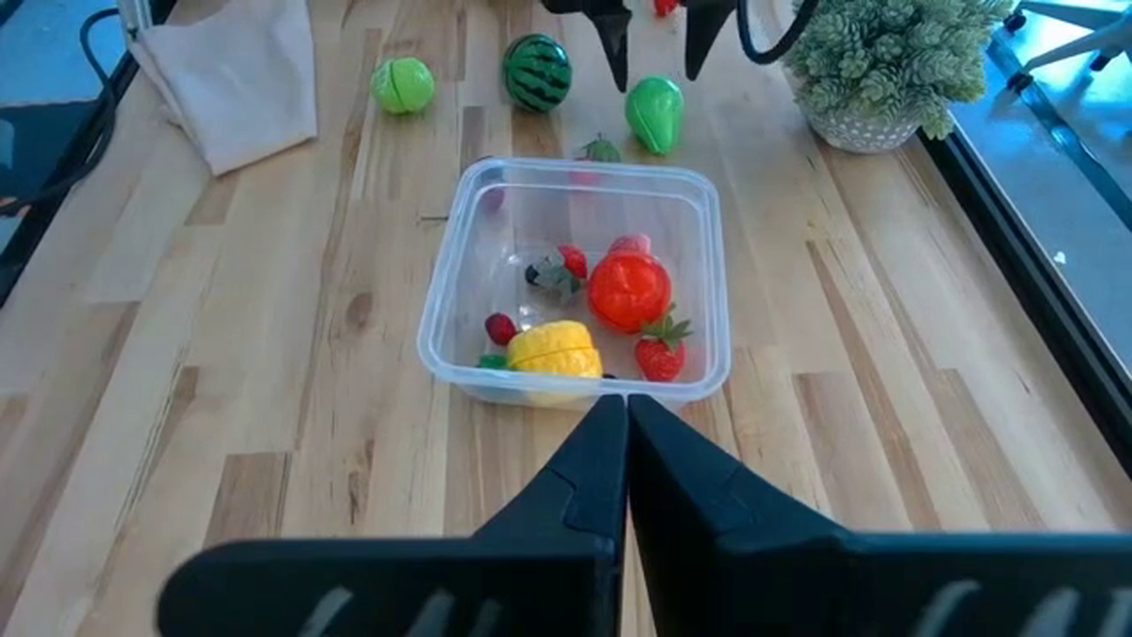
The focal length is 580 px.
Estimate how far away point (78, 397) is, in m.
0.361
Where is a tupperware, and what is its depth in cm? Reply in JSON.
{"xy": [462, 282], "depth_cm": 36.4}
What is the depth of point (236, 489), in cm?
32.9
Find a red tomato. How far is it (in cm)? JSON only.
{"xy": [628, 289], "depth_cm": 36.4}
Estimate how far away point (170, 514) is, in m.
0.321
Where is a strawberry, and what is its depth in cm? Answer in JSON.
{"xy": [658, 356], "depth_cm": 35.9}
